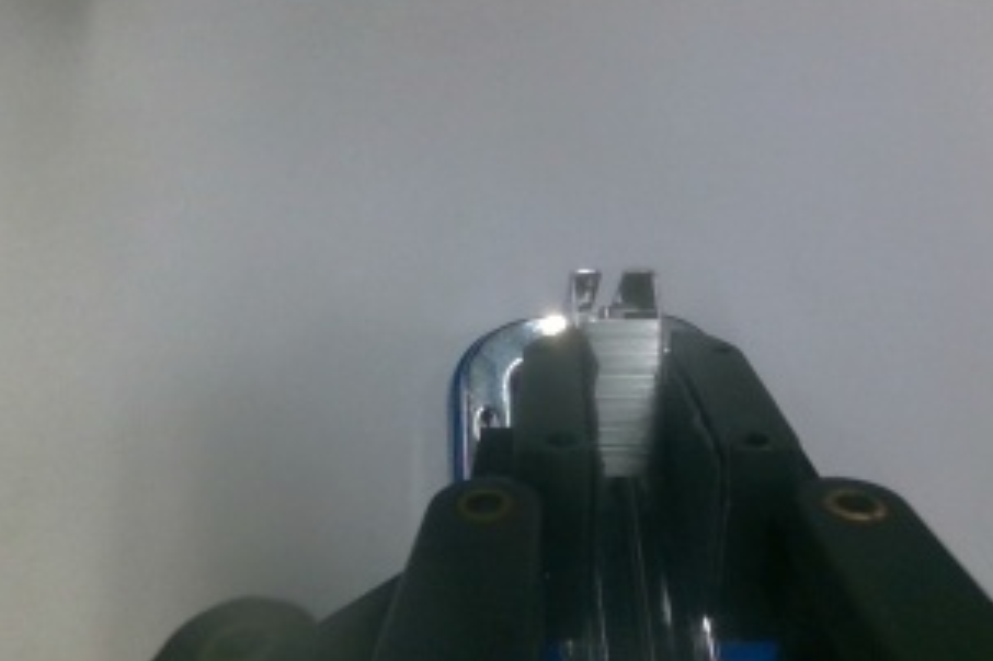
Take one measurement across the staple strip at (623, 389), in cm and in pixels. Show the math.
Actual size ≈ 2.1 cm
Edge pixels: (623, 320), (623, 475)
Size in pixels = 475 - 320 = 155 px
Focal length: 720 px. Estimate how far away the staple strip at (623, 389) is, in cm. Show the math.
Distance from the camera = focal length * actual size / size in pixels = 720 * 2.1 / 155 = 9.8 cm
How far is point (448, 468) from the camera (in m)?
0.145
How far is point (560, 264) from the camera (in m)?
0.167
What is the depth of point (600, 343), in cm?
9.5
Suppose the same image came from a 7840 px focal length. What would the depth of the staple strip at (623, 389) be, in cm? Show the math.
Distance from the camera = focal length * actual size / size in pixels = 7840 * 2.1 / 155 = 106.2 cm
